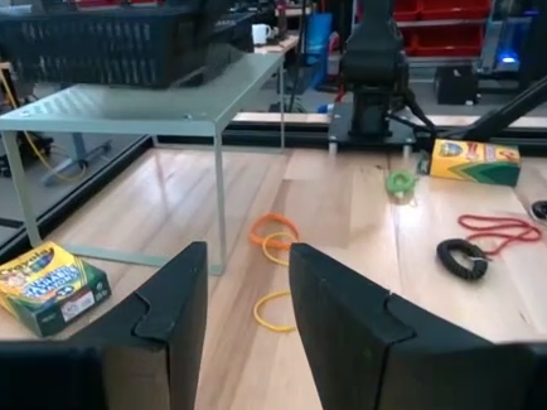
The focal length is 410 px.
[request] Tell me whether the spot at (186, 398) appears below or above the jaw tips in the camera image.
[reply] The spot at (186, 398) appears below the jaw tips in the camera image.
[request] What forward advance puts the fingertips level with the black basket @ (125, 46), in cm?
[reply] Still 22.3 cm.
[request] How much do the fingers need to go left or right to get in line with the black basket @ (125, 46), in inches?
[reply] Something like 3.0 in to the left.
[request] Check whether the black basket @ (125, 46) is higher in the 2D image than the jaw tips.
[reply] Yes.
